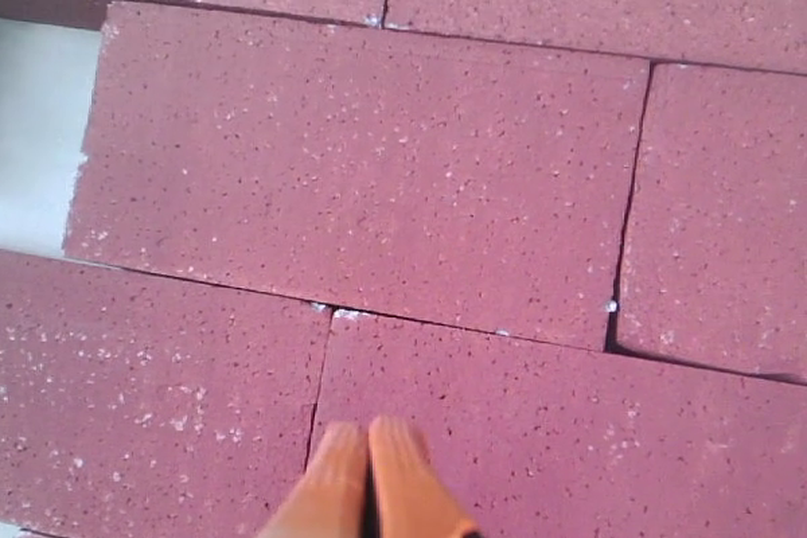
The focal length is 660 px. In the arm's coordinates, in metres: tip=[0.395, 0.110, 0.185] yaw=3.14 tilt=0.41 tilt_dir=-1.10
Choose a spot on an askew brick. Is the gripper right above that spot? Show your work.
Askew brick: at (129, 409)
Spot straight below the gripper: (437, 376)
Error right in the picture ≈ -0.134 m
Error up in the picture ≈ -0.020 m
Picture right, in the arm's axes = (cos(yaw), sin(yaw)) = (cos(3.14), sin(3.14)) = (-1.000, 0.002)
Picture up, in the arm's axes = (-sin(yaw), cos(yaw)) = (-0.002, -1.000)
Move = error right × picture right + error up × picture up = -0.134 × (-1.000, 0.002) + (-0.020) × (-0.002, -1.000) = (0.134, 0.020) m
Goal = tip + move = (0.395, 0.110) + (0.134, 0.020) = (0.529, 0.130) m
Length of the move = √(0.134² + 0.020²) = 0.135 m
Lined up (within 0.02 m)? 0.135 ≥ 0.02, so no
